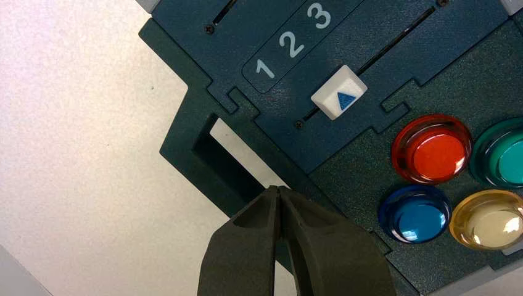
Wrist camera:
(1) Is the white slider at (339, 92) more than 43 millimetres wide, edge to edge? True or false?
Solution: False
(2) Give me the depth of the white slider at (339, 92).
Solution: 3.9 inches
